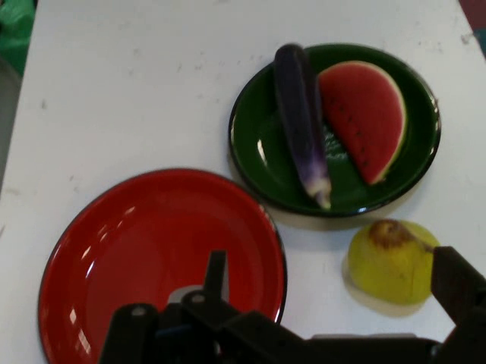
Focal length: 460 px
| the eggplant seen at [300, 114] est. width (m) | 0.042 |
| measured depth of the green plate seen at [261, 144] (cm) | 53.1 |
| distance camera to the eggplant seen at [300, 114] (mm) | 493 |
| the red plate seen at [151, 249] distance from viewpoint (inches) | 19.3 |
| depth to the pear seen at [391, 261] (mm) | 371 |
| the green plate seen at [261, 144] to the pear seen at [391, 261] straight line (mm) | 216 |
